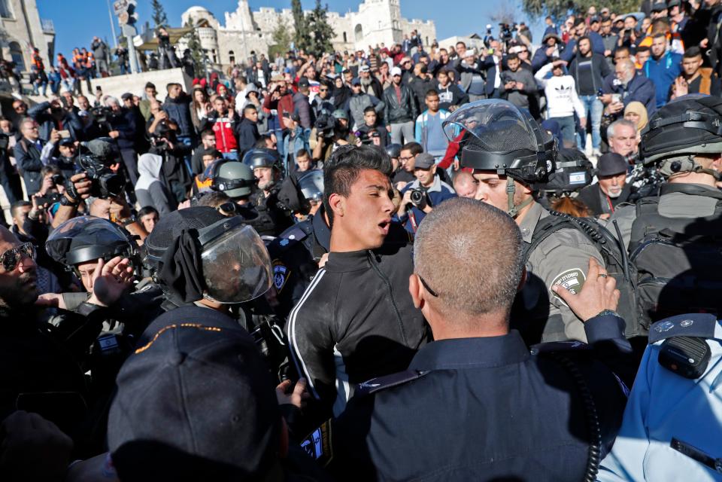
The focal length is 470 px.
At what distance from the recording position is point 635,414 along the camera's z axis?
1530 mm

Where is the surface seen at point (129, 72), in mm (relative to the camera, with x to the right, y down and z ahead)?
(-12913, -9385, 26312)

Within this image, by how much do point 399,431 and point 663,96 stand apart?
9325 millimetres

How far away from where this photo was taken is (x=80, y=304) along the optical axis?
2.92 meters

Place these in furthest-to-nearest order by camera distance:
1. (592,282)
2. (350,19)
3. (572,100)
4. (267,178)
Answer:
(350,19) > (572,100) > (267,178) > (592,282)

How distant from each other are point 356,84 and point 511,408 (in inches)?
470

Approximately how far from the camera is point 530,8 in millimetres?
33188

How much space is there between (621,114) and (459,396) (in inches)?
345

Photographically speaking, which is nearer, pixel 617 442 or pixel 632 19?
pixel 617 442

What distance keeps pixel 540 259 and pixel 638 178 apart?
343cm

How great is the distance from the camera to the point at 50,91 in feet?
86.6

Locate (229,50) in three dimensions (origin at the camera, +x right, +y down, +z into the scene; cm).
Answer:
(-1826, -2652, 6556)

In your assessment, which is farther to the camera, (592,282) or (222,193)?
(222,193)

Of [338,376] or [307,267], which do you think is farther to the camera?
[307,267]

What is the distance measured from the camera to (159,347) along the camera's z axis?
1.10 m

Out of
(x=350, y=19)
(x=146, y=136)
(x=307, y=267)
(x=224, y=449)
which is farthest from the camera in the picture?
(x=350, y=19)

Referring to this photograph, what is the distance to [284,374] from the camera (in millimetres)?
2781

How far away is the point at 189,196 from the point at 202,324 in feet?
29.6

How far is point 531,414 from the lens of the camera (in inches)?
57.6

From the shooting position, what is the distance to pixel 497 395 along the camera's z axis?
1467mm

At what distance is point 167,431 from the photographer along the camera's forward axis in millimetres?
1002

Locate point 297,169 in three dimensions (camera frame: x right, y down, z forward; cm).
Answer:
(-127, -142, 942)

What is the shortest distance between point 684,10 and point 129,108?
1311cm
